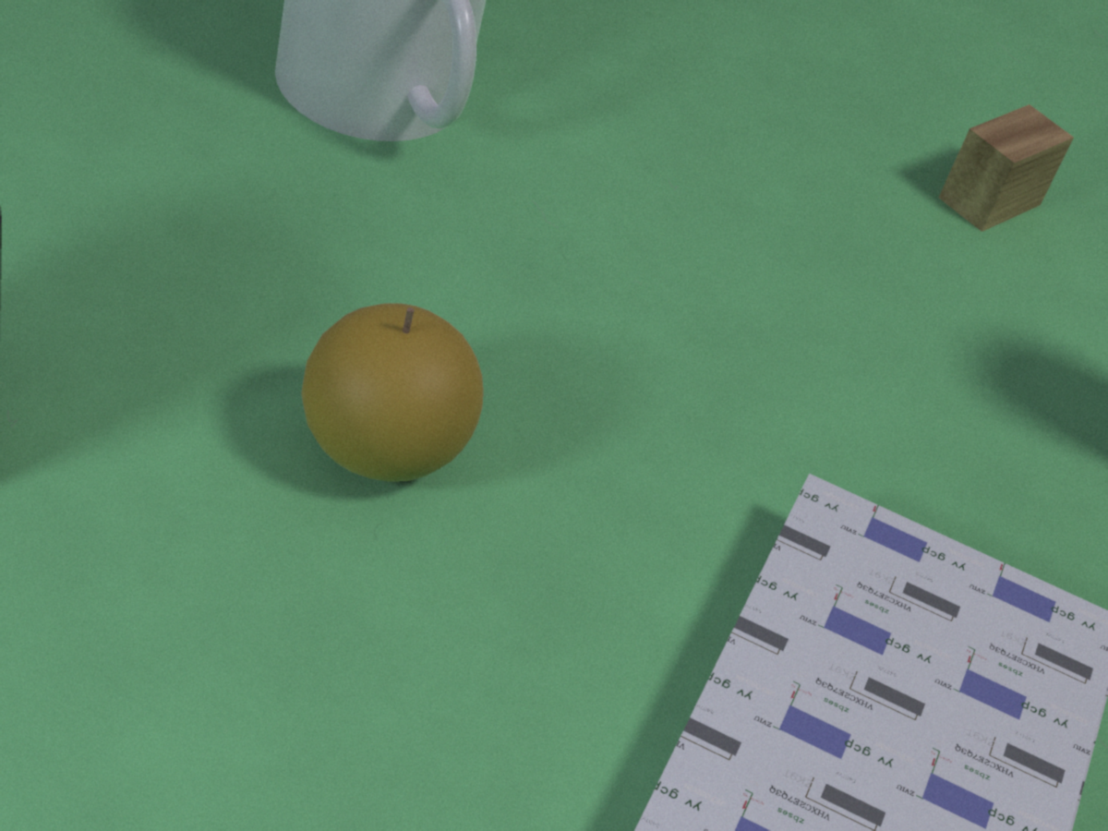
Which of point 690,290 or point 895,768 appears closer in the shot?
point 895,768

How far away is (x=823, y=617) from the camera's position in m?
0.664

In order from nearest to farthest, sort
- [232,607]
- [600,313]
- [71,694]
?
[71,694] < [232,607] < [600,313]

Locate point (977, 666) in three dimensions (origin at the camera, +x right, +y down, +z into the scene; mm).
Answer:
(148, 88, 663)

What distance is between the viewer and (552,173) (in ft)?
2.812

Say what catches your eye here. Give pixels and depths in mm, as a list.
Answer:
- mug (379, 64): 818 mm

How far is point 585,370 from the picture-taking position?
76.7 centimetres

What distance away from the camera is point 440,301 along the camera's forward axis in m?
0.778

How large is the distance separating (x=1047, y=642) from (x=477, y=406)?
8.72 inches

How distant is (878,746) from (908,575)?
0.268 feet

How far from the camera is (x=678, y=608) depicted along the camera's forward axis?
686 millimetres

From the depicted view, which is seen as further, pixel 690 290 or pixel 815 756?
pixel 690 290

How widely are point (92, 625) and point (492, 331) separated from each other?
0.220 m

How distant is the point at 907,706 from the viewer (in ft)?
2.109

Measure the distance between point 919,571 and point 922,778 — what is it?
0.307 feet

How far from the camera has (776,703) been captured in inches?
24.87

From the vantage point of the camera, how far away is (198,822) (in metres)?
0.581

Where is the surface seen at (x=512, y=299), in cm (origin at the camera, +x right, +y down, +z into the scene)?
(-1.7, -4.8, 78.9)
